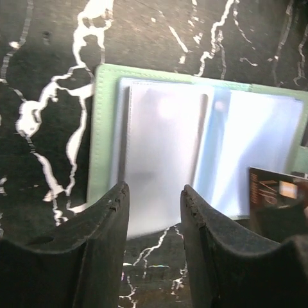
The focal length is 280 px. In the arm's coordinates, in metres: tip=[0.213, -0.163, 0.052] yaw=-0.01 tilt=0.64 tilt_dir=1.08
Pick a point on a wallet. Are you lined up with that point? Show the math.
Wallet: at (103, 128)
Spot straight below the gripper: (137, 168)
Offset right in the picture: about -0.020 m
Offset up in the picture: about 0.027 m
Picture right, in the arm's axes = (cos(yaw), sin(yaw)) = (cos(-0.01), sin(-0.01)) = (1.000, -0.010)
Picture up, in the arm's axes = (-sin(yaw), cos(yaw)) = (0.010, 1.000)
Move = offset right * picture right + offset up * picture up = -0.020 * (1.000, -0.010) + 0.027 * (0.010, 1.000) = (-0.020, 0.027) m
Target = tip + move = (0.213, -0.163) + (-0.020, 0.027) = (0.193, -0.136) m
Distance to move = sqrt((-0.020)^2 + 0.027^2) = 0.034 m
Lined up (within 0.02 m)? 0.034 >= 0.02, so no
